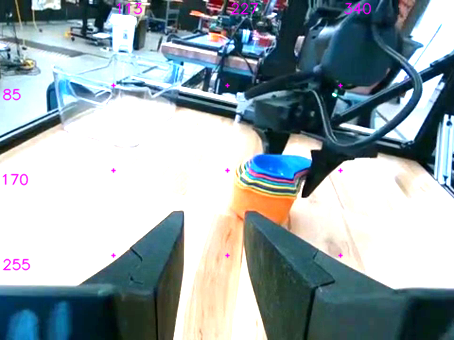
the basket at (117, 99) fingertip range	42 centimeters
